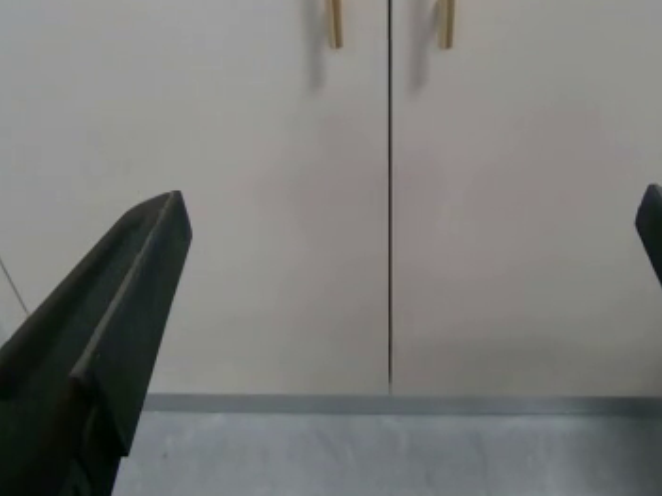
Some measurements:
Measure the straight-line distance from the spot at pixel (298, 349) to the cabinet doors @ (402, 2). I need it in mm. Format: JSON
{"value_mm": 405}
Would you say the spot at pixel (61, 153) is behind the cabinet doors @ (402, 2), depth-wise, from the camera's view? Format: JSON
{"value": true}
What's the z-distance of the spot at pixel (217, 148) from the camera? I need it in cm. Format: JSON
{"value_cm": 54.8}
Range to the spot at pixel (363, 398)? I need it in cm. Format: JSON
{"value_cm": 83.3}
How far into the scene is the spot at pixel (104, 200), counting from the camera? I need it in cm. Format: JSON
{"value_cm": 59.5}
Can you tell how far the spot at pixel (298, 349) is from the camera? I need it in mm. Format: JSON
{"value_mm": 712}
